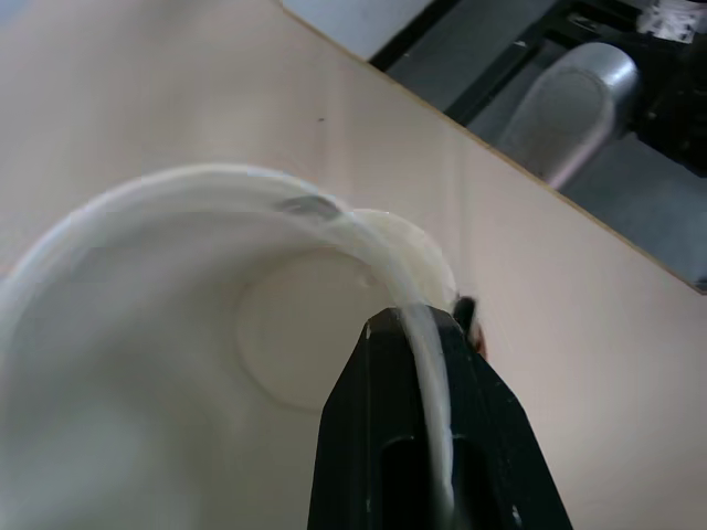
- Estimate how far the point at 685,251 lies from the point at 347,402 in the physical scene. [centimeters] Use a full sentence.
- As the crow flies, the point at 347,402 to the point at 685,251 is 101.0 centimetres.
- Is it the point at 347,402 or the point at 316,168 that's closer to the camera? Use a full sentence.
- In this photo, of the point at 347,402 and the point at 316,168, the one closer to the camera is the point at 347,402.
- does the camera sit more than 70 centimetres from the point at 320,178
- no
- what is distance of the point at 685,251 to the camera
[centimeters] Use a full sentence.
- The depth of the point at 685,251 is 83.8 centimetres.
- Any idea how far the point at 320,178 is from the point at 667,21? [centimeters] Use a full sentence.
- The distance of the point at 320,178 from the point at 667,21 is about 87.8 centimetres.
